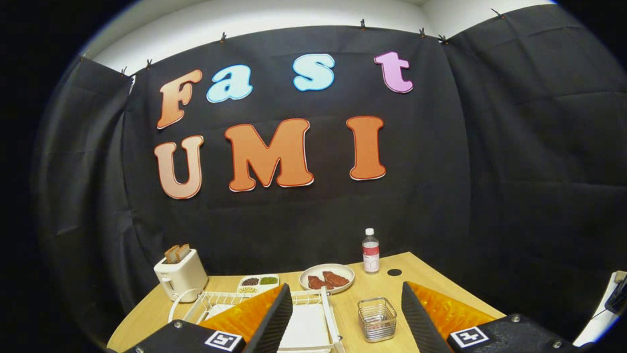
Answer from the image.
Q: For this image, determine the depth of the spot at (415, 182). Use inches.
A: 35.1
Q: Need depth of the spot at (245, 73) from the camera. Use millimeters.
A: 851
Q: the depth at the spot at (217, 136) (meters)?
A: 0.841
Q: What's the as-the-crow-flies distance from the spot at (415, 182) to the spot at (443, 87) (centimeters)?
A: 58.5
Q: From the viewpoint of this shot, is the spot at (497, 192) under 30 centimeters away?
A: No.
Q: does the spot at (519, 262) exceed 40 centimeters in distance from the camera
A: Yes.
